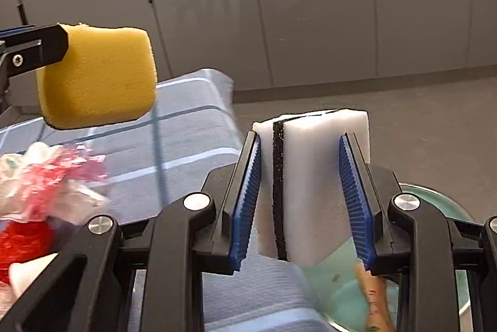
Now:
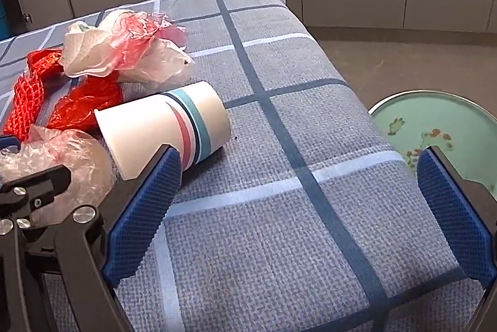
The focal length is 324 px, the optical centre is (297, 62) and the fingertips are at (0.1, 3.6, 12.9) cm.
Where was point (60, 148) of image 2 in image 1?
out of view
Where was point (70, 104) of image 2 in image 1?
[7, 240]
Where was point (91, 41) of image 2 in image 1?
[6, 191]
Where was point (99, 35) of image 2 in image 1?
[11, 186]
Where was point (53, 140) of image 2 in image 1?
out of view
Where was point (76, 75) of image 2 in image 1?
[2, 218]
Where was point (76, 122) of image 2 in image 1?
[12, 260]
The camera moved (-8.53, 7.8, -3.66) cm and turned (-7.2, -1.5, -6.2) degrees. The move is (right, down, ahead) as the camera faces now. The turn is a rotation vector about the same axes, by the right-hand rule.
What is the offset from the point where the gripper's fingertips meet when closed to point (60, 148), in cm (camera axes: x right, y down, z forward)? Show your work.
Match in image 1: out of view, so can't triangulate
Depth ≈ 15.7 cm
Right of the camera ≈ -14.9 cm
Down from the camera ≈ 5.4 cm
From the fingertips = (right, down, depth) − fingertips = (-14.9, 5.4, 15.7) − (0.1, 3.6, 12.9) = (-15.0, 1.8, 2.8) cm
If I closed now, would that point be between the fingertips? no
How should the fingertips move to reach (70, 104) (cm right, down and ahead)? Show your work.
Match in image 1: (7, 240)
Lens distortion: too large to triangulate
Depth ≈ 23.6 cm
Right of the camera ≈ -20.4 cm
Down from the camera ≈ 3.8 cm
From the fingertips = (right, down, depth) − fingertips = (-20.4, 3.8, 23.6) − (0.1, 3.6, 12.9) = (-20.5, 0.2, 10.7) cm
If I closed now, would that point be between the fingertips? no
